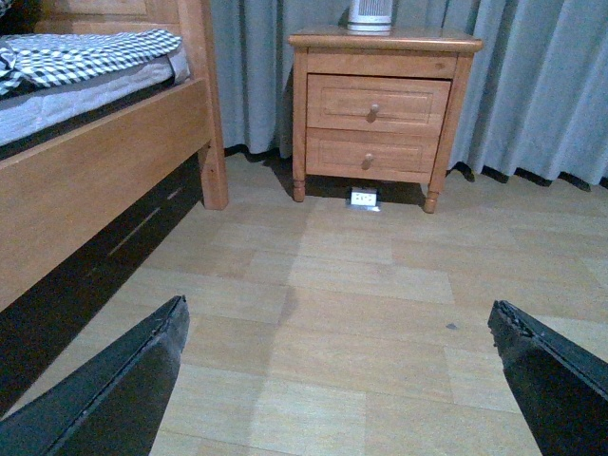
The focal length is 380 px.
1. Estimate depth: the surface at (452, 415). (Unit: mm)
Approximately 615 millimetres.
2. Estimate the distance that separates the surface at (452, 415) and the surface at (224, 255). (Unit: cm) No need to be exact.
Approximately 64 centimetres.
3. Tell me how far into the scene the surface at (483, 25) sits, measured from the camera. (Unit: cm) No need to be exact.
Approximately 107 centimetres.
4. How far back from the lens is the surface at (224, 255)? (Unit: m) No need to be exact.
Approximately 1.00 metres.
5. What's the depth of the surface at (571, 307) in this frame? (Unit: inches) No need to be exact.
Approximately 33 inches.
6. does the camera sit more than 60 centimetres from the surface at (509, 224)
Yes.
